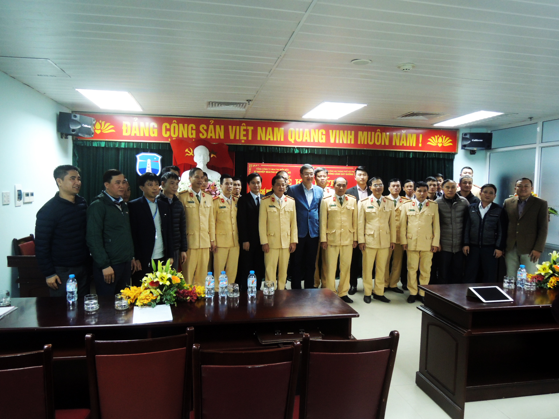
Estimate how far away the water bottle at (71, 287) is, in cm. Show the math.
Edges: (71, 274), (71, 304)
Physical size ≈ 19.2 cm
Apparent size = 304 - 274 = 30 px
Focal length ≈ 390 px
Distance from the camera = focal length × physical size / apparent size = 390 × 19.2 / 30 = 249.6 cm
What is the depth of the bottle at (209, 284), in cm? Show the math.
Edges: (209, 271), (209, 297)
Physical size ≈ 17.2 cm
Apparent size = 297 - 271 = 26 px
Distance from the camera = focal length × physical size / apparent size = 390 × 17.2 / 26 = 258.0 cm
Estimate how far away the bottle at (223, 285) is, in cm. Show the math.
Edges: (223, 270), (223, 296)
Physical size ≈ 17.9 cm
Apparent size = 296 - 270 = 26 px
Distance from the camera = focal length × physical size / apparent size = 390 × 17.9 / 26 = 268.5 cm
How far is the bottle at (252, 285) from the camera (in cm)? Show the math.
Edges: (252, 270), (252, 296)
Physical size ≈ 17.3 cm
Apparent size = 296 - 270 = 26 px
Distance from the camera = focal length × physical size / apparent size = 390 × 17.3 / 26 = 259.5 cm
